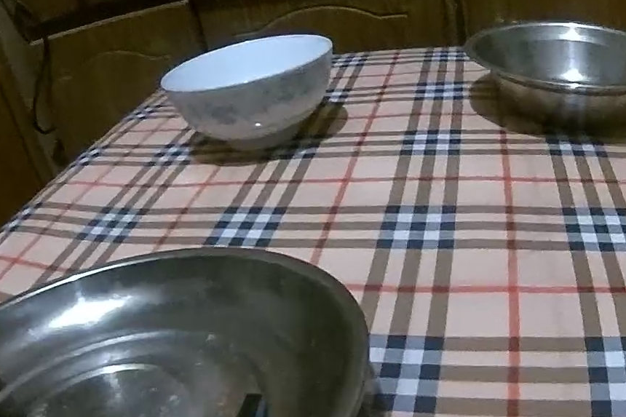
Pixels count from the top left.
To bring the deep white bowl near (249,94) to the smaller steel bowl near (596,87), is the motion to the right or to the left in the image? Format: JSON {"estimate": "right"}
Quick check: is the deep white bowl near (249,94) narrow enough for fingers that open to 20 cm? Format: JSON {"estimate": true}
